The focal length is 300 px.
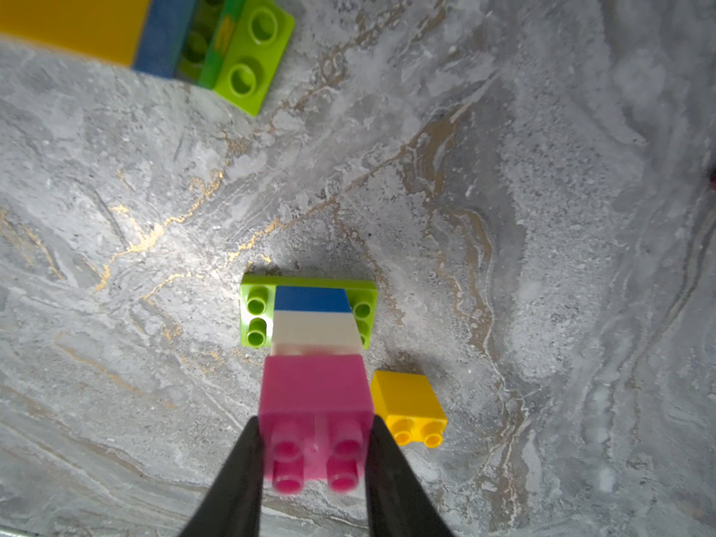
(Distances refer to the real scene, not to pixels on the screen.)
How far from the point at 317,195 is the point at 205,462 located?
175mm

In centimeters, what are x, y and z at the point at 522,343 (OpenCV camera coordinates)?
(9.2, 4.0, 18.8)

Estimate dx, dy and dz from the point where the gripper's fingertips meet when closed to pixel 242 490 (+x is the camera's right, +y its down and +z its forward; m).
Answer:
(-0.013, -0.003, -0.030)

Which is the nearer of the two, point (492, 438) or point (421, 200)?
point (421, 200)

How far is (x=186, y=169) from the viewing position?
0.113 m

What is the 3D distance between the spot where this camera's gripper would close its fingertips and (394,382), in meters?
0.084

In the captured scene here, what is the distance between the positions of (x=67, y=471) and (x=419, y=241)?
24.6 centimetres

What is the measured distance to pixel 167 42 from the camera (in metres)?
0.055

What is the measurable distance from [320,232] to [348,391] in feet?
0.230

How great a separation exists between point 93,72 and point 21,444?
19.9 centimetres

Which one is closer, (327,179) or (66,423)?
(327,179)

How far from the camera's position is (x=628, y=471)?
267 mm

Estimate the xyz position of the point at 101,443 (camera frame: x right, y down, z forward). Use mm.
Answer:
(-153, 97, 161)

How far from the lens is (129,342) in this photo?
5.45 inches

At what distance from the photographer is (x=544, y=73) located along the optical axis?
0.128 meters

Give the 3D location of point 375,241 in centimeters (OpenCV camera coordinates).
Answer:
(0.7, -1.2, 14.3)

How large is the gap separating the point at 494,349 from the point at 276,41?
179mm

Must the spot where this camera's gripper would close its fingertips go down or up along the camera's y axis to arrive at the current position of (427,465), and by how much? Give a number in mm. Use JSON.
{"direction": "down", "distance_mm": 80}

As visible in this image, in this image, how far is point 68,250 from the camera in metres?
0.115

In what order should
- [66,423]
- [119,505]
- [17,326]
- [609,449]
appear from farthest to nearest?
[609,449] > [119,505] > [66,423] > [17,326]

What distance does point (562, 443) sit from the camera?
0.776 feet

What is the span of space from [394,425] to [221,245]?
0.117 meters

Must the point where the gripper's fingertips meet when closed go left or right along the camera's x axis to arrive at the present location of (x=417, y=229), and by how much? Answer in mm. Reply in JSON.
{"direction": "right", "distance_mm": 39}

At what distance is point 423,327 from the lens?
17.0 centimetres

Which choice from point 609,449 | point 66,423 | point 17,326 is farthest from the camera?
point 609,449

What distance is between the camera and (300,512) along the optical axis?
22.1cm
